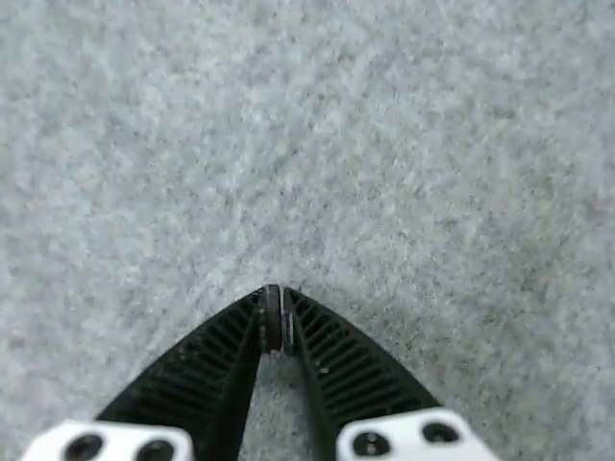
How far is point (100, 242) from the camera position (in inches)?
4.97

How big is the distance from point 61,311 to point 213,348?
5.4cm

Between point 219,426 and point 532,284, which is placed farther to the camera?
point 532,284

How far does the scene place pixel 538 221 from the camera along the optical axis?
5.35 inches

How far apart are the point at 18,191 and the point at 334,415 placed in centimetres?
10.8

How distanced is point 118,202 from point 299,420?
0.272 ft

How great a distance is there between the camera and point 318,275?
131mm

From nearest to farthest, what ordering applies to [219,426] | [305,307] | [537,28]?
[219,426]
[305,307]
[537,28]

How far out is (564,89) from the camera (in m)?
0.14

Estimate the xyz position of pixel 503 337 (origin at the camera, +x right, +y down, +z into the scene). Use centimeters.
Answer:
(6.3, 3.4, 13.2)

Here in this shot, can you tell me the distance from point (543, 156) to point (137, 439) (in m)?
0.14

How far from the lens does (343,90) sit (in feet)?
0.45

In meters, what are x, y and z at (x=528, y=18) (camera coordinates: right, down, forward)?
(0.076, -0.066, 0.141)

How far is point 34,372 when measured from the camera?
12.1cm

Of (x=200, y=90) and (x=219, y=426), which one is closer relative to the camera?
(x=219, y=426)

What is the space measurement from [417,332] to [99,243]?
3.82 inches

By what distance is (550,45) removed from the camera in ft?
0.46

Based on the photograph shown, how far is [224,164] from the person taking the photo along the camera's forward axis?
132mm

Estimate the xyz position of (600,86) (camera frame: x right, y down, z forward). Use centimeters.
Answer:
(9.8, -4.4, 14.0)

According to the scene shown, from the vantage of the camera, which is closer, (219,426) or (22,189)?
(219,426)

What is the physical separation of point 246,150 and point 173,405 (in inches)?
3.03

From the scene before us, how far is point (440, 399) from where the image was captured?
0.422ft

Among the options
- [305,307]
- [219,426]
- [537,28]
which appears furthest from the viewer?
[537,28]
